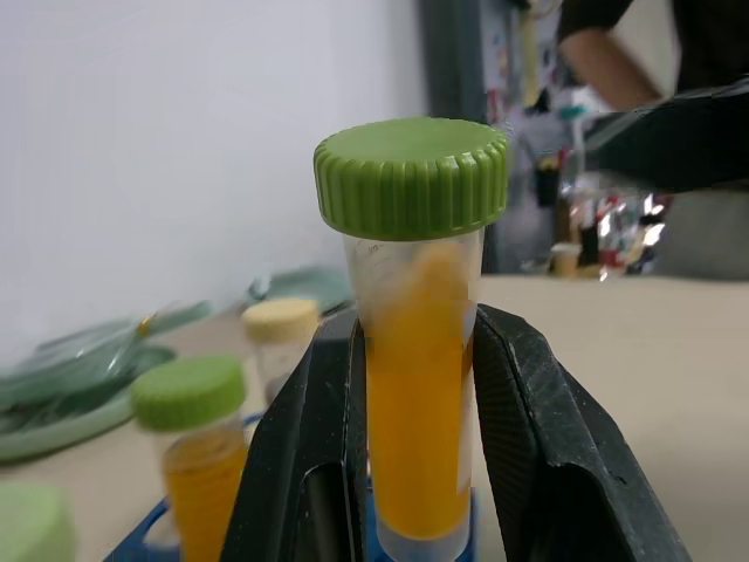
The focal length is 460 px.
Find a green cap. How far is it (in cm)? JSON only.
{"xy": [417, 178], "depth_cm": 6.6}
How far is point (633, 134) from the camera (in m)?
0.128
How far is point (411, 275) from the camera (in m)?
0.078
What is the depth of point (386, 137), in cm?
8.1
